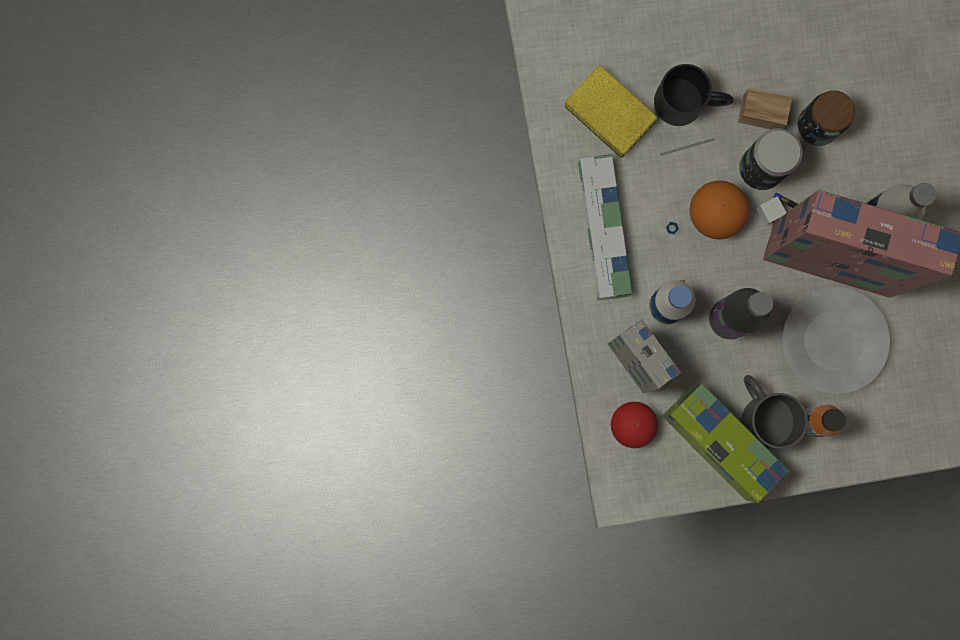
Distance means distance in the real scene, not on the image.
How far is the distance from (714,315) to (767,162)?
0.23m

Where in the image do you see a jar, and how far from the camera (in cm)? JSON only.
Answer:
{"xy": [826, 118], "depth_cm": 205.3}

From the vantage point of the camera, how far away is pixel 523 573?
9.278ft

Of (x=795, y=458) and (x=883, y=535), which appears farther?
(x=883, y=535)

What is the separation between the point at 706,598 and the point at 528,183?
86.9 cm

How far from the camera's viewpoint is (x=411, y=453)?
284.6 centimetres

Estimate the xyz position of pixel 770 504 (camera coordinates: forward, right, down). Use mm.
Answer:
(2842, 558, 354)

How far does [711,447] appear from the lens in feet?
6.62

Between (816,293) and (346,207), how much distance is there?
1085 millimetres

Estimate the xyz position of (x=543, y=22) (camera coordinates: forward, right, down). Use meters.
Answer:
(2.161, 0.093, -0.434)

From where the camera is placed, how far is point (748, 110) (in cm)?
210.5

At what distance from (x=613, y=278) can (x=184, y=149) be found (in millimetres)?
1143

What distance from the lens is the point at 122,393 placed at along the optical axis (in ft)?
9.36

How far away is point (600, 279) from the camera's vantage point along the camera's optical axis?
6.853 ft

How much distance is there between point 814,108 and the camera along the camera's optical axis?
2055 millimetres

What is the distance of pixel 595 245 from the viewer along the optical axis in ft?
6.87

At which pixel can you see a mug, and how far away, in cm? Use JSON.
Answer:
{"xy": [686, 95], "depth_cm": 214.9}

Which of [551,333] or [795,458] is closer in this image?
[795,458]
